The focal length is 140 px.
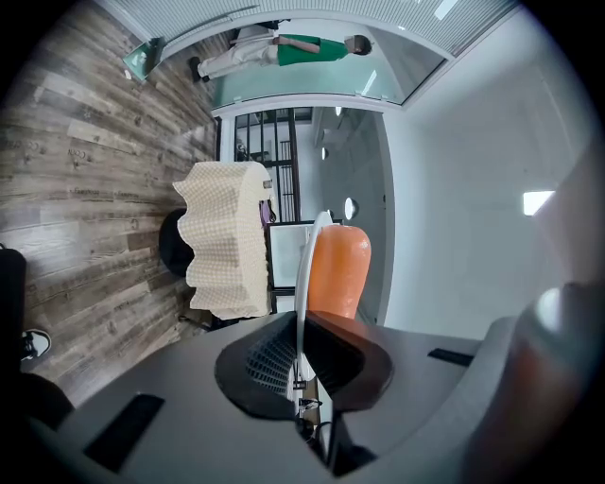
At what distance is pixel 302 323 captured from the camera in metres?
0.094

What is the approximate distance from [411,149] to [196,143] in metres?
2.451

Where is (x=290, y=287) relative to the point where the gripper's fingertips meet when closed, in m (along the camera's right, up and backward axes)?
(-0.072, -0.222, -0.707)

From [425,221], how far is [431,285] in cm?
88.6

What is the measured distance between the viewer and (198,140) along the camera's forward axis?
1.129 meters

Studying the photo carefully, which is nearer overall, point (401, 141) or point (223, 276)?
point (223, 276)

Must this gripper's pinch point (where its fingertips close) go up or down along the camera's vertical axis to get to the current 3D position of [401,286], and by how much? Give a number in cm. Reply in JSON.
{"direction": "down", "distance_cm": 52.5}

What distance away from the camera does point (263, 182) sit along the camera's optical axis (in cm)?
81.6

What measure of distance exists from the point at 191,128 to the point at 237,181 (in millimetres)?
1303

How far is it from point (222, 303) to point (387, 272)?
180.5 cm

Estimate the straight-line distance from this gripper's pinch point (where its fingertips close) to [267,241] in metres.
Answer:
0.730

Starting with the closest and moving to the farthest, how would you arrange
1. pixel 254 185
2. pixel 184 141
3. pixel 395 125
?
pixel 254 185 < pixel 184 141 < pixel 395 125

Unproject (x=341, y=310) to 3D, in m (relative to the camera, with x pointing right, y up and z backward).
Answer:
(0.033, -0.057, -0.107)

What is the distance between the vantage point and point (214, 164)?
600mm

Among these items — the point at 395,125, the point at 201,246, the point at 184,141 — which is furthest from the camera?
the point at 395,125

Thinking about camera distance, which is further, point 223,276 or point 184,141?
point 184,141

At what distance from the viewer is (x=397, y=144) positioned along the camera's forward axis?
4.273 ft

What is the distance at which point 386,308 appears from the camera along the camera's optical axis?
1.628m

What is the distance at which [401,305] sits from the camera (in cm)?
158.8

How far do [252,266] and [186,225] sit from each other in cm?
32.0

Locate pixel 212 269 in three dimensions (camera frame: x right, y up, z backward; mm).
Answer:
(-344, -110, -492)

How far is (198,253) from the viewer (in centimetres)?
49.6

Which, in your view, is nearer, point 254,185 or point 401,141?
point 254,185

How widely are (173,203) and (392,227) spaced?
7.216 ft

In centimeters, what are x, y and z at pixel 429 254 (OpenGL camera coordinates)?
(166.9, -17.6, -149.0)

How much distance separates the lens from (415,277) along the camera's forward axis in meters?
1.531

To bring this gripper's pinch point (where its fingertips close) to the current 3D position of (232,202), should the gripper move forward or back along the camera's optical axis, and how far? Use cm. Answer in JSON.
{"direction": "forward", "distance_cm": 38.8}
